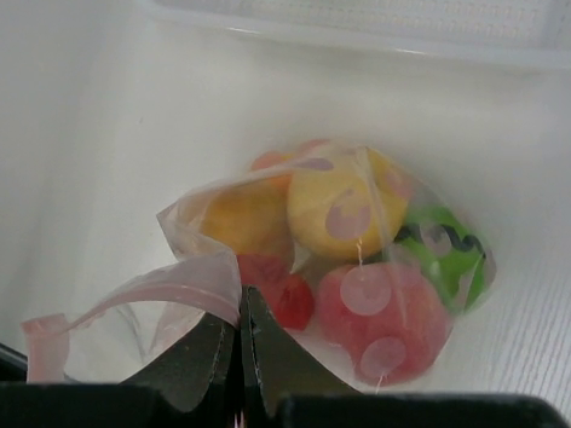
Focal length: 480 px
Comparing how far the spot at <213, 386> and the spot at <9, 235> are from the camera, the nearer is the spot at <213, 386>.
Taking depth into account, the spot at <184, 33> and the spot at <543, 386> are 44.1 cm apart.
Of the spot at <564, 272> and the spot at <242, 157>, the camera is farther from the spot at <242, 157>.
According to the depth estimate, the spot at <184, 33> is 47.6 cm from the camera.
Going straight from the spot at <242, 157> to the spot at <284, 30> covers 13.7 cm.
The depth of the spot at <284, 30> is 33.3 cm.
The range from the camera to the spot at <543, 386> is 35.2 cm.
